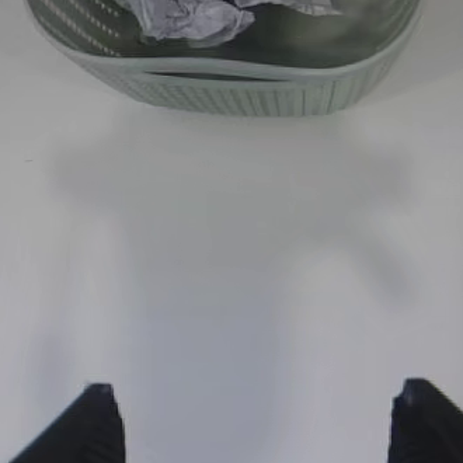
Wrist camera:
The straight-line distance between the gripper tips and the basket at pixel <344, 45> is 25.4 centimeters.
